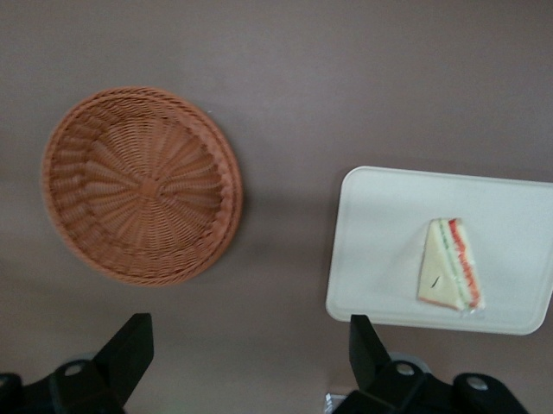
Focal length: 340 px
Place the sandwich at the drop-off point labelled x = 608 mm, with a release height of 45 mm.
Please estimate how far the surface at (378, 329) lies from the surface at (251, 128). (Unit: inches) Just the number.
16.1
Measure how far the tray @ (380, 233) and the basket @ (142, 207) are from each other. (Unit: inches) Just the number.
15.2
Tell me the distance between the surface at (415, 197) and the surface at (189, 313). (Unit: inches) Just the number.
16.9
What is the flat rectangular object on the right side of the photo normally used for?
Holding or serving food
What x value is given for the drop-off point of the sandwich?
608 mm
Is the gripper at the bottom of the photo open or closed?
Open
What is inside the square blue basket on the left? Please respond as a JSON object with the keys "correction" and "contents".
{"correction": "The basket on the left is round and brown, not square and blue.", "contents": "nothing"}
